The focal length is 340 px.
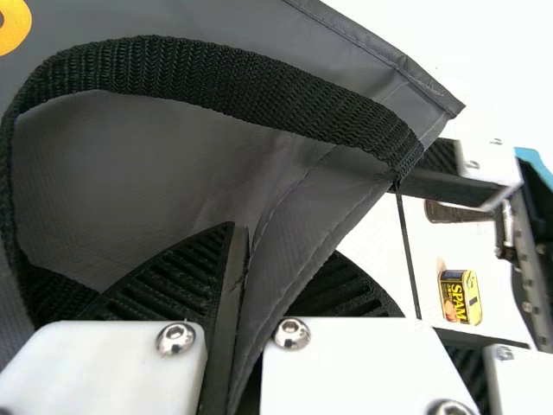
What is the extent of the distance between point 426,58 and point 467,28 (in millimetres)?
94

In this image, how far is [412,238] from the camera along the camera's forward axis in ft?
1.911

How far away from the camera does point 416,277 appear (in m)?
0.576

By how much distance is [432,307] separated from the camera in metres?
0.597

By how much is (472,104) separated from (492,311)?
1.516 ft

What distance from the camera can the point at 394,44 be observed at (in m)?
0.613

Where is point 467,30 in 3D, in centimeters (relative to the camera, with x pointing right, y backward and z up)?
(35.3, -61.6, 31.7)

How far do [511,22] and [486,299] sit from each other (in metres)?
0.555

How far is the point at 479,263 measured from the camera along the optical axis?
72.8 centimetres

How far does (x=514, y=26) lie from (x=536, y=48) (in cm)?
6.9

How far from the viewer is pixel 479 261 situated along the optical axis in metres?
0.729

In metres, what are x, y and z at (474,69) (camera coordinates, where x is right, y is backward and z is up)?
(0.432, -0.728, 0.289)

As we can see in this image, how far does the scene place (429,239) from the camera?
2.024 ft

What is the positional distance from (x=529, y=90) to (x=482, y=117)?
90mm

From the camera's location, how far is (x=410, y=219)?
58.7 cm

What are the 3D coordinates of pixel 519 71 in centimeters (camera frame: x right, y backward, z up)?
(48.4, -66.4, 26.0)

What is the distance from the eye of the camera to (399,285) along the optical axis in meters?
0.545
